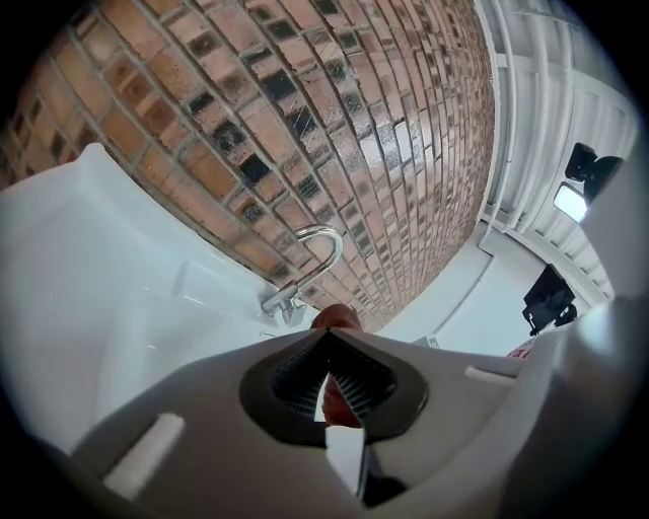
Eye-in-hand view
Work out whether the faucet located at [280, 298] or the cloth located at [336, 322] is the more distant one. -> faucet
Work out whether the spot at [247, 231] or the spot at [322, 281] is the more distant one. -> spot at [322, 281]
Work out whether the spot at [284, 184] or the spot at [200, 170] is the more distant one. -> spot at [284, 184]
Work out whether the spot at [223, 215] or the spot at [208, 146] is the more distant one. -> spot at [223, 215]
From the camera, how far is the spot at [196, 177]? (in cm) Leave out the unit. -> 19.9
